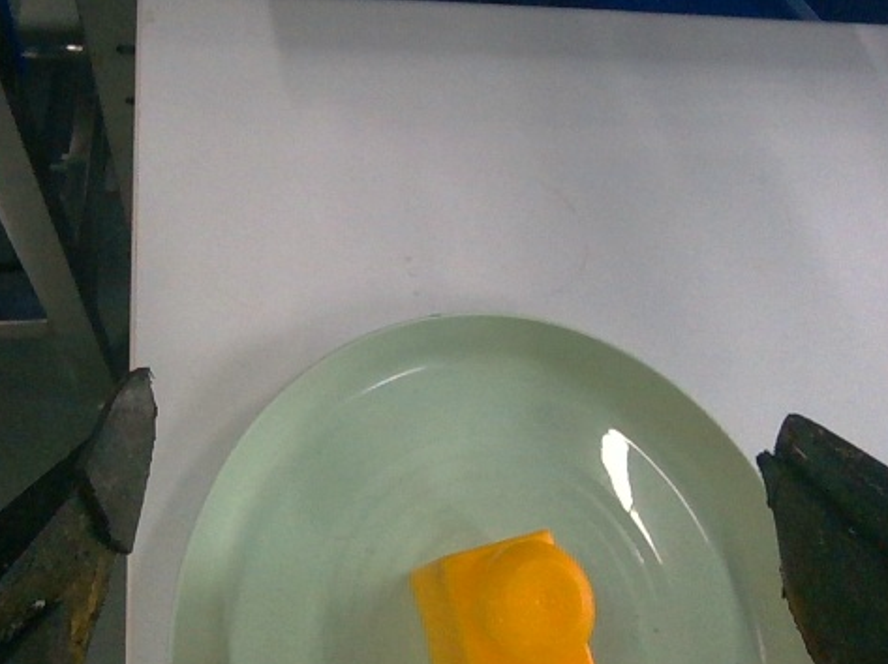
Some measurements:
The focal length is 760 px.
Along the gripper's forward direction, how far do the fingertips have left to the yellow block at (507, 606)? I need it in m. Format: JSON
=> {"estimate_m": 0.029}
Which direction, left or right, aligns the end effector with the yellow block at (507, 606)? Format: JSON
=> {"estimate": "right"}
